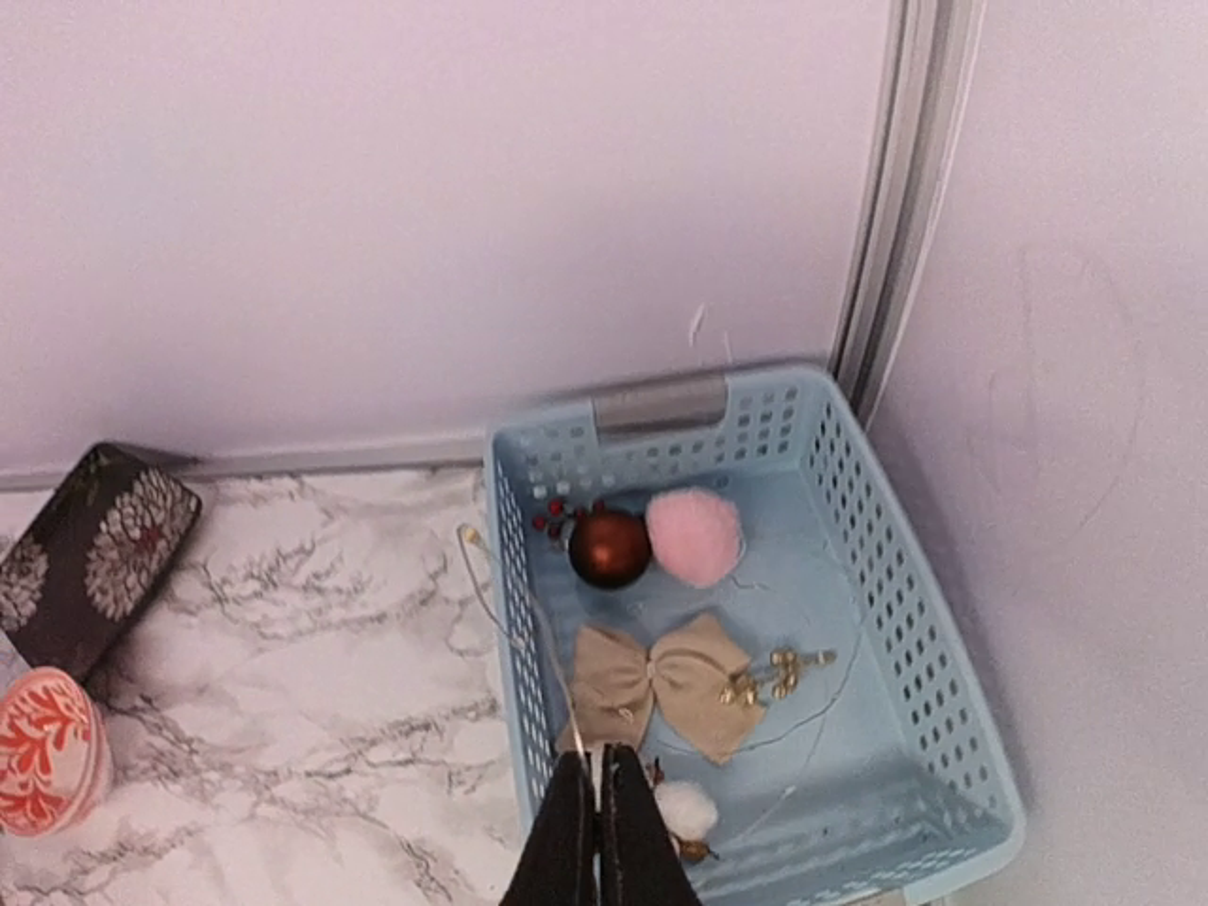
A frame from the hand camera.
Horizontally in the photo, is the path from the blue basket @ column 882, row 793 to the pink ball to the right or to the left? Left.
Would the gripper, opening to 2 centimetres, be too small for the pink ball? Yep.
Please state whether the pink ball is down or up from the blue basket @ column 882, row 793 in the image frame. Up.
